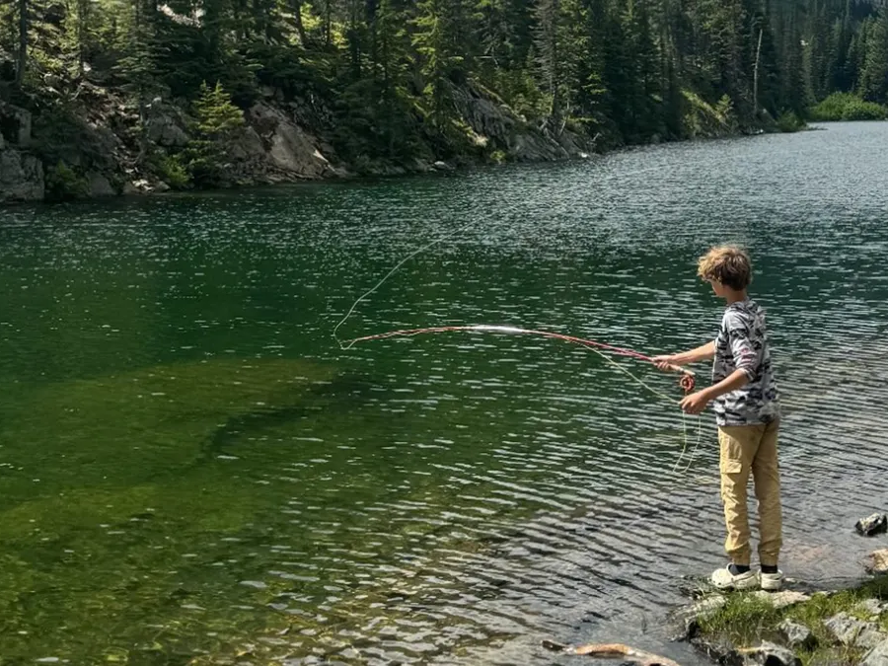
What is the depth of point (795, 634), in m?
9.656
